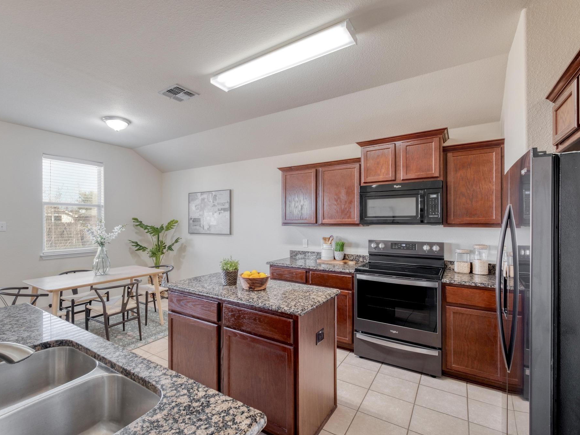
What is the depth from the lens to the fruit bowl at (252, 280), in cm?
217.8
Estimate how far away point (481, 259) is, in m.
2.691
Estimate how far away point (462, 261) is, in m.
2.770
